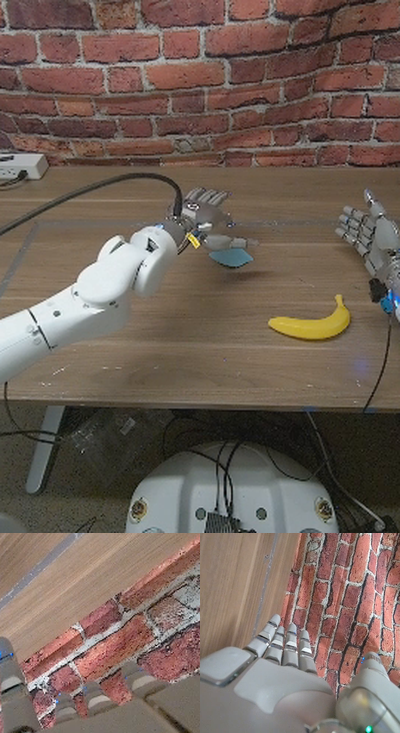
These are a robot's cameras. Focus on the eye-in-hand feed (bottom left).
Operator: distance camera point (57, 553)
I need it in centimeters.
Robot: Maybe 29.5 cm.
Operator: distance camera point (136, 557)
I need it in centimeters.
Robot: Maybe 43.7 cm.
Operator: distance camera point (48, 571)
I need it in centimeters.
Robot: Maybe 31.5 cm.
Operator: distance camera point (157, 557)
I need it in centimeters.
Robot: Maybe 49.0 cm.
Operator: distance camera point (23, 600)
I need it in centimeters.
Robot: Maybe 33.9 cm.
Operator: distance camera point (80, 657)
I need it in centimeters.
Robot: Maybe 58.4 cm.
